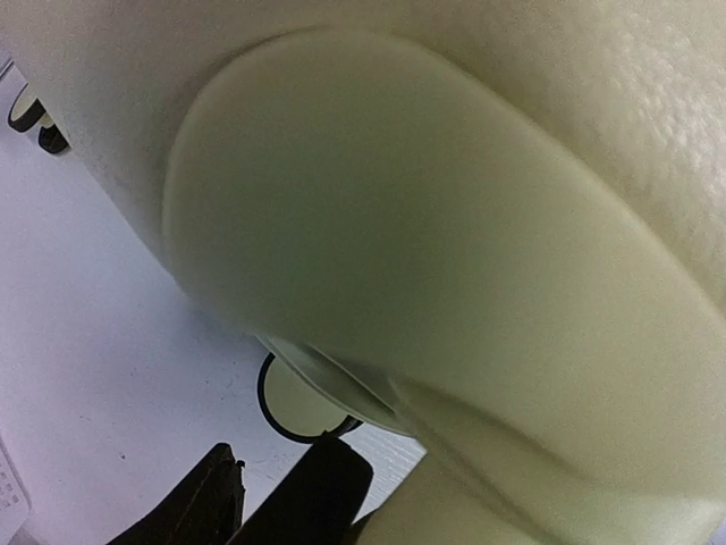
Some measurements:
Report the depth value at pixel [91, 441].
21.9 cm.
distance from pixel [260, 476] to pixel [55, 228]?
23.9 cm.
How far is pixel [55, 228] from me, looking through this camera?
23.9 cm.
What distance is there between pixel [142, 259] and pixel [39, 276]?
10.2 cm.
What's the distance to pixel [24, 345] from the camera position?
22.6 cm.
